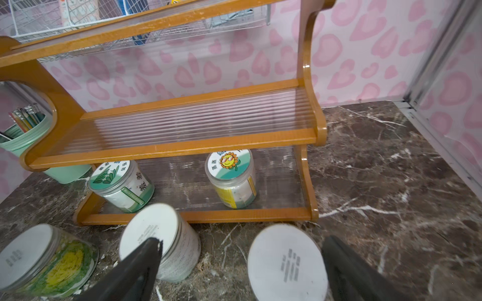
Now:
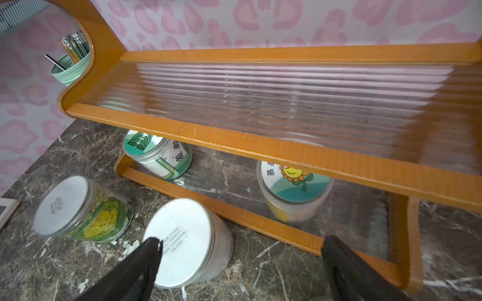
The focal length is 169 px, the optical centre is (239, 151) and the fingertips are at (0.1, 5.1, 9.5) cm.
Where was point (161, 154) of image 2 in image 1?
[126, 184]
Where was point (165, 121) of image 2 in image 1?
[130, 148]
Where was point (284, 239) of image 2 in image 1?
[237, 218]
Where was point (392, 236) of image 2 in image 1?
[303, 193]
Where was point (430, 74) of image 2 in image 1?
[292, 92]
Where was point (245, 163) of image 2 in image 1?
[201, 179]
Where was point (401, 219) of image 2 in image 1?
[302, 178]
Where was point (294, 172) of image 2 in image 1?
[228, 163]
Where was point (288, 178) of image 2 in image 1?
[226, 167]
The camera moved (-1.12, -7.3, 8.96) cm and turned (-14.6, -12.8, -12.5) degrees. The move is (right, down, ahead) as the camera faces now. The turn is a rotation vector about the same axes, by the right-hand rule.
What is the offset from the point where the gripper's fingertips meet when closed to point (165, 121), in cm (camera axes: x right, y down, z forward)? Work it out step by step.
Match in image 1: (130, 148)
Lens distortion: small
Without the rotation = (130, 148) rotated by (14.6, 12.8, 12.5) degrees = (181, 88)
Disparity in y = 88 - 121 = -33 px
Pixels from centre = 88 - 151 = -63 px
Depth = (focal length * move down - pixels from centre * move ahead) / disparity = (169 * (-7.3) - (-63) * 8.96) / (-33) = (-1233.7 - (-564.48)) / (-33) = -669.22 / (-33) = 20.3 cm
Right of the camera ≈ -8.9 cm
Down from the camera ≈ -3.3 cm
From the fingertips = (right, down, depth) - fingertips = (-8.9, -3.3, 20.3) - (0.1, 5.1, 9.5) = (-9.0, -8.4, 10.8) cm
Would the fingertips close on that exact spot? no
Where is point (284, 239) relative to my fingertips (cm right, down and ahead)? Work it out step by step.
Match in image 1: (237, 218)
Lens distortion: small
Without the rotation = (237, 218) rotated by (14.6, 12.8, 12.5) degrees = (265, 175)
Disparity in y = 175 - 239 = -64 px
Pixels from centre = 175 - 151 = 24 px
Depth = (focal length * move down - pixels from centre * move ahead) / disparity = (169 * (-7.3) - 24 * 8.96) / (-64) = (-1233.7 - 215.04) / (-64) = -1448.74 / (-64) = 22.6 cm
Right of the camera ≈ 6.0 cm
Down from the camera ≈ 11.0 cm
From the fingertips = (right, down, depth) - fingertips = (6.0, 11.0, 22.6) - (0.1, 5.1, 9.5) = (5.9, 5.9, 13.1) cm
Would the fingertips close on that exact spot? no
